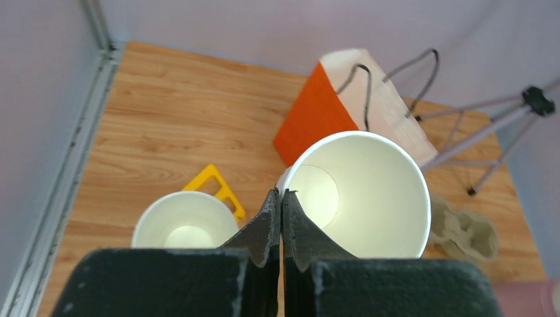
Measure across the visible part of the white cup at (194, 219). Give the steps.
Real span ≈ 8.3 cm
Endpoints: (139, 219), (234, 219)
Span in pixels = 234 - 139 = 95 px
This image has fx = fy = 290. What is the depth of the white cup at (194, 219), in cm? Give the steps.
Distance from the camera = focal length × real span / span in pixels = 290 × 8.3 / 95 = 25.3 cm
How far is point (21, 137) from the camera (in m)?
0.445
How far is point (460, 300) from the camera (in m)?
0.030
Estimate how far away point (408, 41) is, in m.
0.693
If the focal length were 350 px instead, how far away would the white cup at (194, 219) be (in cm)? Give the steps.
Distance from the camera = focal length × real span / span in pixels = 350 × 8.3 / 95 = 30.6 cm
